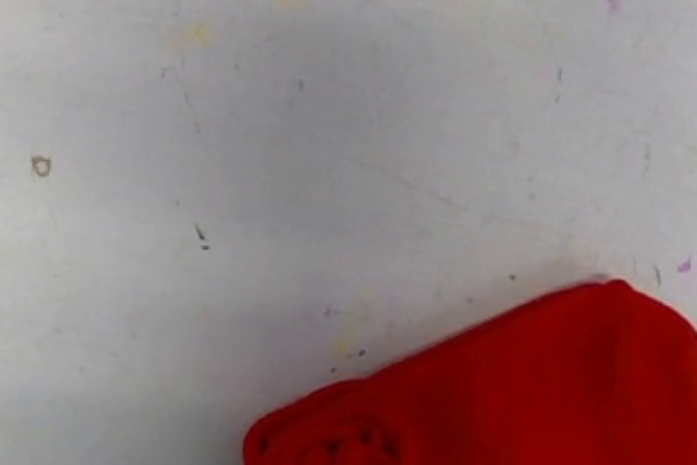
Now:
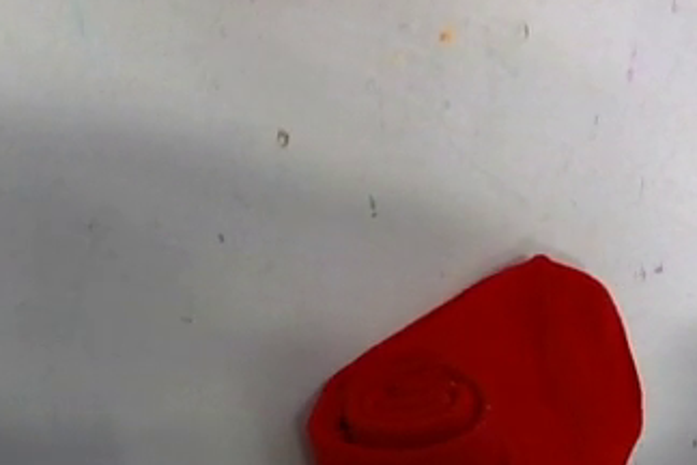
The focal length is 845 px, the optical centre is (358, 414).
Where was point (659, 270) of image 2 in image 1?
[686, 269]
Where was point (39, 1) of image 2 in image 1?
out of view
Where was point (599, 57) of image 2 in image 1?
out of view
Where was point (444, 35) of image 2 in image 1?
out of view
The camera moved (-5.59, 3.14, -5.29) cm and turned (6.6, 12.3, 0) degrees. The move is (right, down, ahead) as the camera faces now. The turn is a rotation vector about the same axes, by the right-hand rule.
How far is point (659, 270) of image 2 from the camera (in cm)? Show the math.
Same point in image 1: (686, 269)
Lens distortion: small
Corrected for the turn = (686, 269) rotated by (-6.6, -12.3, 0) degrees = (488, 373)
Parallax in x = 488 − 659 = -171 px
Pixels from centre = 488 − 358 = 130 px
Depth = (focal length × move right − pixels from centre × move ahead) ÷ parallax = (845 × (-5.59) − 130 × (-5.29)) ÷ (-171) = (-4723.55 − (-687.7)) ÷ (-171) = -4035.85 ÷ (-171) = 23.6 cm
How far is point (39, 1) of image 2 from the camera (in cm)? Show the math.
Same point in image 1: out of view, so can't triangulate
Depth by eye ≈ 13.5 cm
